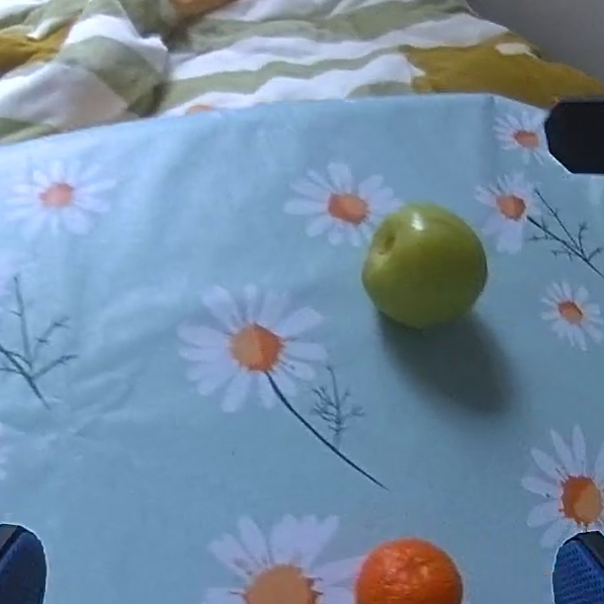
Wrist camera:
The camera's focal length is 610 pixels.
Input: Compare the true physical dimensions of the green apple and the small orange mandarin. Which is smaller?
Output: small orange mandarin
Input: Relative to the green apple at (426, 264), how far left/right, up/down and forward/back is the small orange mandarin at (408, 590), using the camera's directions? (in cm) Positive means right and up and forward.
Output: [-1.6, -11.1, -5.6]
